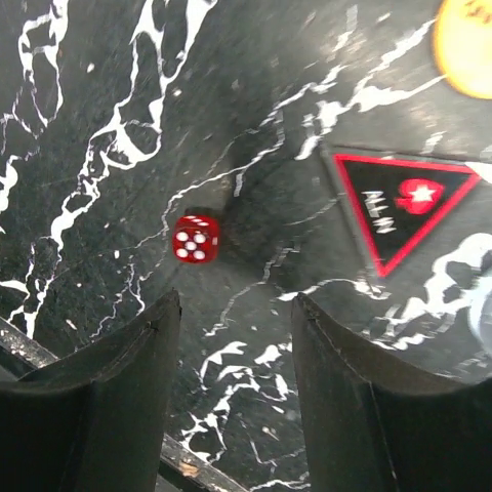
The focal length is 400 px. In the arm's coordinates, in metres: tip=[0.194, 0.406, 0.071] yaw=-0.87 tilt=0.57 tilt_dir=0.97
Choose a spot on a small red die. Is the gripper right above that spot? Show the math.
Small red die: pixel (195, 240)
Where the gripper would land: (251, 262)
Offset right in the image ≈ -0.022 m
Offset up in the image ≈ 0.014 m
Image right, in the arm's axes = (cos(yaw), sin(yaw)) = (cos(-0.87), sin(-0.87)) = (0.645, -0.764)
Image up, in the arm's axes = (-sin(yaw), cos(yaw)) = (0.764, 0.645)
Move = offset right × image right + offset up × image up = -0.022 × (0.645, -0.764) + 0.014 × (0.764, 0.645) = (-0.003, 0.026) m
Target = tip + move = (0.194, 0.406) + (-0.003, 0.026) = (0.191, 0.432) m
Length of the move = √((-0.003)² + 0.026²) = 0.026 m
Lined up (within 0.02 m)? 0.026 ≥ 0.02, so no
